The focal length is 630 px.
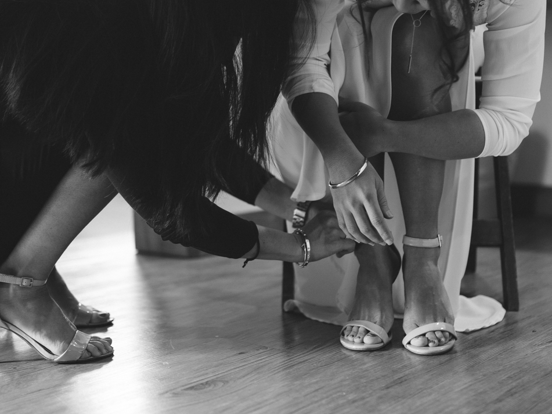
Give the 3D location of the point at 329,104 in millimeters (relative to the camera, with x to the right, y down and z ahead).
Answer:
(79, -152, 932)

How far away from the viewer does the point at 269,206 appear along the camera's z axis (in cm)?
112

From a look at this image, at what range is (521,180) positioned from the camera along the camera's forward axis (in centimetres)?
252

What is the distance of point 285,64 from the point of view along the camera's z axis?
0.83m

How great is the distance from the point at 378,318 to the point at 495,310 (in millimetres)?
268

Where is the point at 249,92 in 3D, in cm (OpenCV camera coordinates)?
(-3, -14, 79)

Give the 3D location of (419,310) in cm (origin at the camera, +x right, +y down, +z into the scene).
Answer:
(22, 16, 94)

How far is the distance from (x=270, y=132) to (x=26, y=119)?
0.35m

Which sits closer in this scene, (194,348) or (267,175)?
(194,348)

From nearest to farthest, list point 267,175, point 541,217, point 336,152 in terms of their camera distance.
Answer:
1. point 336,152
2. point 267,175
3. point 541,217

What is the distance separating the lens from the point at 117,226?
2.25m

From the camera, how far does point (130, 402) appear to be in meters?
0.74

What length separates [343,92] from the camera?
1038 millimetres

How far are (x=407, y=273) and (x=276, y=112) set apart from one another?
36 cm

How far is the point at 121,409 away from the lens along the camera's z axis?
72 cm

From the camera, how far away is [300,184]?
3.42ft

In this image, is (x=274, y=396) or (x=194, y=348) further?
(x=194, y=348)

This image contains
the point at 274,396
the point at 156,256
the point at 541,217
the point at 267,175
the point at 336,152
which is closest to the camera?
the point at 274,396

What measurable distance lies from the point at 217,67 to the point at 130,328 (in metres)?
0.50

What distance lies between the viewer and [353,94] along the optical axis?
3.39 feet

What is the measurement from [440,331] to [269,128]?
0.40 meters

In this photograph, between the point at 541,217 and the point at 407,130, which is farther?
the point at 541,217

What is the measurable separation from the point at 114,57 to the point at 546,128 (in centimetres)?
212
